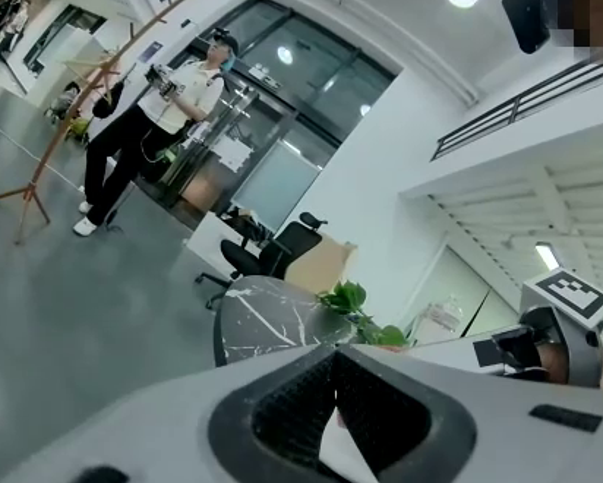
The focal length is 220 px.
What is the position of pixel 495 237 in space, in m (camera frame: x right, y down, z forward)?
(3.088, -0.046, 2.755)

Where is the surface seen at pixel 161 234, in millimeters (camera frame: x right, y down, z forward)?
(-1633, -71, 2418)

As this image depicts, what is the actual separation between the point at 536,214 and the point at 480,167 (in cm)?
108.7

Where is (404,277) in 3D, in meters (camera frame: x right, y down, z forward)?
(1.652, 0.592, 3.298)

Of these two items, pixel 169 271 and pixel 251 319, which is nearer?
pixel 251 319

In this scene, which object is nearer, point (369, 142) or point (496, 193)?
point (496, 193)

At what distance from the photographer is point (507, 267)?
315.0 cm

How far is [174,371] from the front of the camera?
1018mm

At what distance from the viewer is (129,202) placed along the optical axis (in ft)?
8.13

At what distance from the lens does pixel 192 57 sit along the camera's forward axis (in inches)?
126.34

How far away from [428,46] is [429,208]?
9.945 feet

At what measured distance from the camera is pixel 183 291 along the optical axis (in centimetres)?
173.8

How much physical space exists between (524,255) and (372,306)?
105.07 inches

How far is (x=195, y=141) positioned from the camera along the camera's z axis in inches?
130.28

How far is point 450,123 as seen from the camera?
126.07 inches

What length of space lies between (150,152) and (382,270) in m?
3.17

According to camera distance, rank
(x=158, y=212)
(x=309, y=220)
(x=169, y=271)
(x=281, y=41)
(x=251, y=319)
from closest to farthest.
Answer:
(x=251, y=319)
(x=169, y=271)
(x=309, y=220)
(x=158, y=212)
(x=281, y=41)

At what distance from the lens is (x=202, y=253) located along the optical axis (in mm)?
2646

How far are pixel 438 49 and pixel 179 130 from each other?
436.4cm

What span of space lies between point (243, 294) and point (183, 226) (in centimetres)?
349.1

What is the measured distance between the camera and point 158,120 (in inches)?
47.82

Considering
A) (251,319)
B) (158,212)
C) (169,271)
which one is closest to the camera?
(251,319)

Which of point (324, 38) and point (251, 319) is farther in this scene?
point (324, 38)
